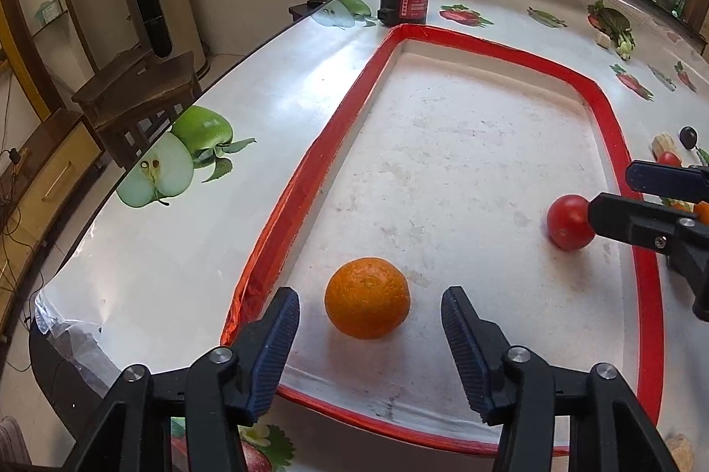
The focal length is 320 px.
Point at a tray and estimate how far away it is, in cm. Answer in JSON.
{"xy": [434, 171], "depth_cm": 19.0}
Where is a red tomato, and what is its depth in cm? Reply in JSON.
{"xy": [568, 226], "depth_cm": 14.4}
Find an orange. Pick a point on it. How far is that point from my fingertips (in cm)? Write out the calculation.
Where the fingertips would meet: pixel (368, 294), depth ≈ 13.1 cm
Orange: pixel (366, 293), depth ≈ 11.6 cm
Forward = object depth - fingertip depth = 11.6 - 13.1 = -1.5 cm
Right of the fingertips ≈ -0.1 cm
Down from the fingertips ≈ -0.5 cm
Total distance = √(forward² + right² + down²) = √((-1.5)² + (-0.1)² + (-0.5)²) = 1.6 cm
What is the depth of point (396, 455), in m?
0.102
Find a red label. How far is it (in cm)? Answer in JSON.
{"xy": [411, 3], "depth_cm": 29.6}
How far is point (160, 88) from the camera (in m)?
0.774
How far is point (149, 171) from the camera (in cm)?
16.9
